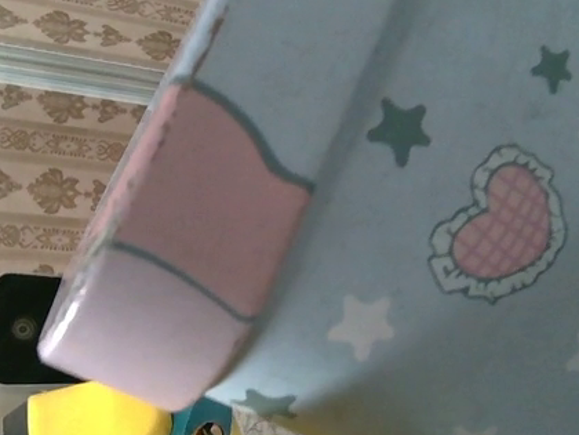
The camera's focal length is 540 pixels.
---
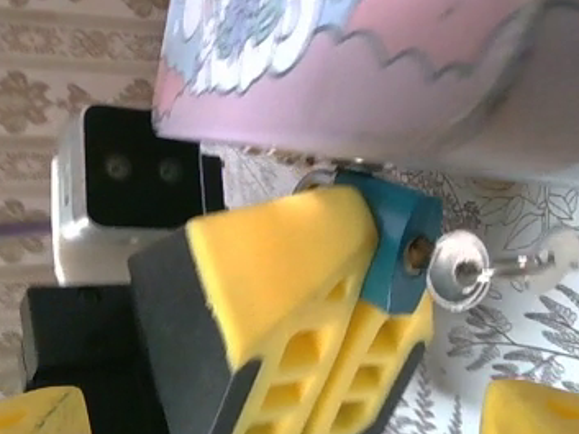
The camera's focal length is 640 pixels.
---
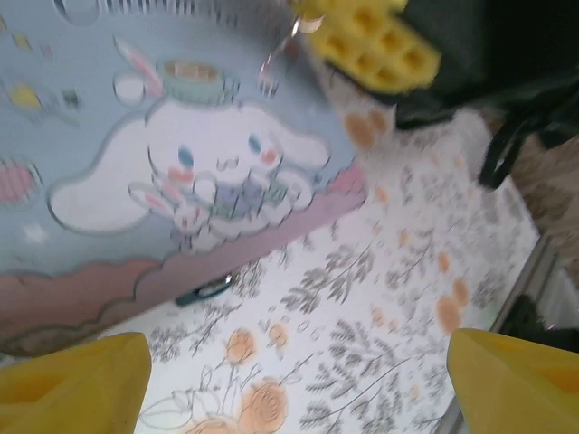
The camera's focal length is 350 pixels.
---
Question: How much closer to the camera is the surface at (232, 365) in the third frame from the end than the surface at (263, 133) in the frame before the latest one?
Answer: 4.3 cm

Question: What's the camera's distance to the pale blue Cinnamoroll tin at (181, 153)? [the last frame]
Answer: about 13.3 cm

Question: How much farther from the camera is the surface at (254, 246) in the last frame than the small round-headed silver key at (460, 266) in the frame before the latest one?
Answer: 2.1 cm

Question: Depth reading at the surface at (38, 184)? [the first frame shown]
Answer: about 74.3 cm

